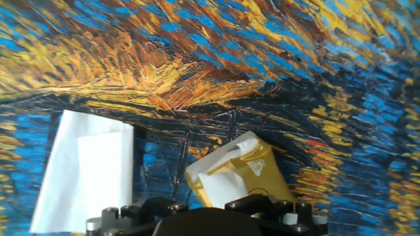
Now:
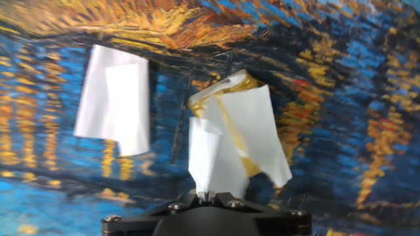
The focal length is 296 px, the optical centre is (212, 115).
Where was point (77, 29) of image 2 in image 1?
[41, 92]
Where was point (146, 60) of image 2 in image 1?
[131, 126]
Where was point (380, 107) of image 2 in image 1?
[402, 167]
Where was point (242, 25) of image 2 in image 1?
[247, 80]
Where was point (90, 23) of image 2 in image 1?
[59, 83]
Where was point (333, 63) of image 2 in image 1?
[349, 119]
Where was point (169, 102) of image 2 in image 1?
[159, 176]
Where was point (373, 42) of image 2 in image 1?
[390, 95]
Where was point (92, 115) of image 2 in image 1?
[58, 200]
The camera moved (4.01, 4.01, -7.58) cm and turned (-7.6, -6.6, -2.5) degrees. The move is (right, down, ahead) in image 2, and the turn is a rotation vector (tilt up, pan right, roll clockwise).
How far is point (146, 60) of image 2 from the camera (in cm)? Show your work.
Match in image 1: (131, 126)
Lens distortion: small
With the camera's turn undone = (131, 126) rotated by (7.6, 6.6, 2.5) degrees = (167, 84)
Parallax in y = 84 − 60 = 24 px
Pixels from centre = 84 − 115 = -31 px
Depth = (focal length × move down − pixels from centre × move ahead) / parallax = (296 × 4.01 − (-31) × (-7.58)) / 24 = (1186.96 − 234.98) / 24 = 951.98 / 24 = 39.7 cm
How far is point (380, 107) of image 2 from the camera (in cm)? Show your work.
Match in image 1: (402, 167)
Lens distortion: small
With the camera's turn undone = (402, 167) rotated by (7.6, 6.6, 2.5) degrees = (448, 139)
Parallax in x = 448 − 380 = 68 px
Pixels from centre = 448 − 212 = 236 px
Depth = (focal length × move right − pixels from centre × move ahead) / parallax = (296 × 4.01 − 236 × (-7.58)) / 68 = (1186.96 − (-1788.88)) / 68 = 2975.84 / 68 = 43.8 cm
